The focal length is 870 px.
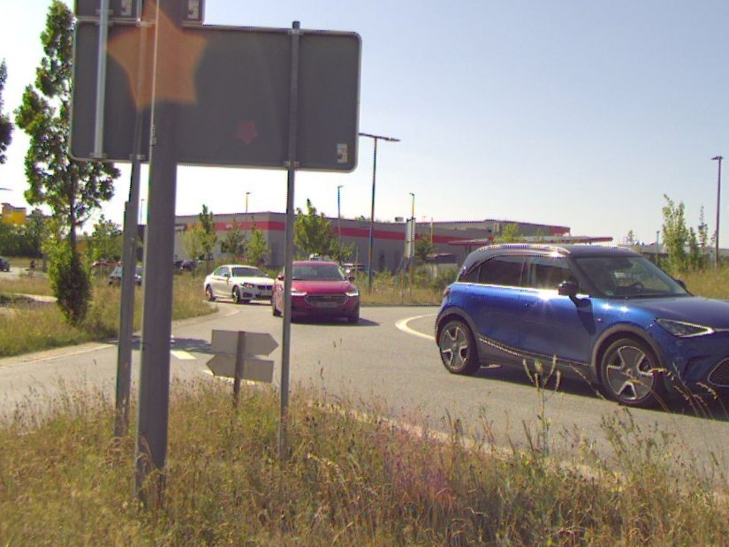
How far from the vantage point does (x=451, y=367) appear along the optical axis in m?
11.3

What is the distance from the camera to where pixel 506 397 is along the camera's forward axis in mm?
8738

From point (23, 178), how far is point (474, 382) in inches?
411

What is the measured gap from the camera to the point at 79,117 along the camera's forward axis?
5.58 m

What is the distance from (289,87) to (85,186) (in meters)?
12.9

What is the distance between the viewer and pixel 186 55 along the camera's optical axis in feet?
18.5

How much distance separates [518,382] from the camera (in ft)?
32.9

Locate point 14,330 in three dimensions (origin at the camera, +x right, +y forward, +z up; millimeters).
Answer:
(-5480, 13366, -865)

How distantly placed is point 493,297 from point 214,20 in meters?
5.60

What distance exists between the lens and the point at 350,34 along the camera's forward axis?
5.69m

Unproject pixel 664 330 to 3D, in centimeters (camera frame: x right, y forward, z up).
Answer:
(297, 885, -53)

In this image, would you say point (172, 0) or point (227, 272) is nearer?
point (172, 0)

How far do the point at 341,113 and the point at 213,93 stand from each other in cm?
86

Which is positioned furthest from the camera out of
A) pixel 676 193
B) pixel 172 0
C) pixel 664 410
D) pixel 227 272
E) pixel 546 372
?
pixel 676 193

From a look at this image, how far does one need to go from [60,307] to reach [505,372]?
981cm

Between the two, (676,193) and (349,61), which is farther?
(676,193)

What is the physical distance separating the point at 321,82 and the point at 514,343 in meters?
5.38

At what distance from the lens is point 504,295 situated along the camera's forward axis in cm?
1042

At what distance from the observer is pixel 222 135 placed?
5.66m

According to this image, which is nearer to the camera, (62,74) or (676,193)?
(62,74)

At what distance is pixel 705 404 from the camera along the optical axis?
8800 millimetres

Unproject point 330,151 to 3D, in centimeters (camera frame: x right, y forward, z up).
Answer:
(-23, 573, 77)

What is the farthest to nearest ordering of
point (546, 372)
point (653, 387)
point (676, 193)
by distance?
point (676, 193) > point (546, 372) > point (653, 387)
